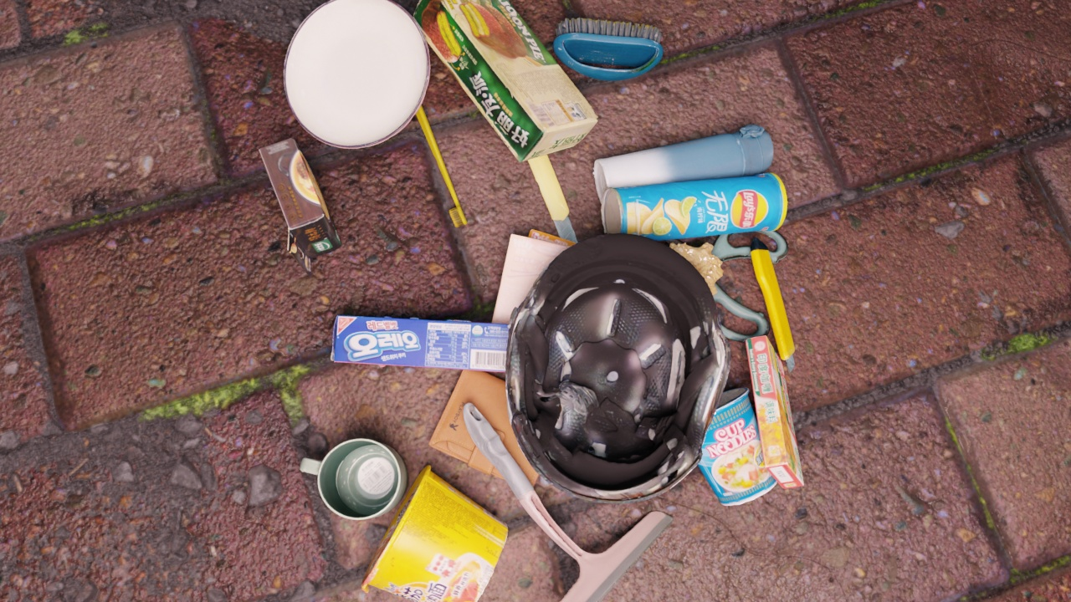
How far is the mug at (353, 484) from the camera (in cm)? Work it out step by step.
Edge pixels: (300, 469), (406, 470)
True size across the line of sight ≈ 11.6 cm
Size in pixels = √((406 − 300)² + (470 − 469)²) = 106 px
Focal length ≈ 770 px
Depth = focal length × true size ÷ size in pixels = 770 × 11.6 ÷ 106 = 84.3 cm
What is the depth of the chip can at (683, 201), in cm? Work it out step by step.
Edge pixels: (601, 218), (787, 200)
True size across the line of sight ≈ 22.3 cm
Size in pixels = √((787 − 601)² + (218 − 200)²) = 187 px
Depth = focal length × true size ÷ size in pixels = 770 × 22.3 ÷ 187 = 91.8 cm
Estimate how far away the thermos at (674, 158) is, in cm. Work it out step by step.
Edge pixels: (595, 185), (772, 145)
True size across the line of sight ≈ 22.6 cm
Size in pixels = √((772 − 595)² + (185 − 145)²) = 181 px
Depth = focal length × true size ÷ size in pixels = 770 × 22.6 ÷ 181 = 96.1 cm
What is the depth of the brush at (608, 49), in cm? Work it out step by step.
Edge pixels: (552, 45), (663, 55)
True size across the line of sight ≈ 14.4 cm
Size in pixels = √((663 − 552)² + (55 − 45)²) = 111 px
Depth = focal length × true size ÷ size in pixels = 770 × 14.4 ÷ 111 = 99.9 cm
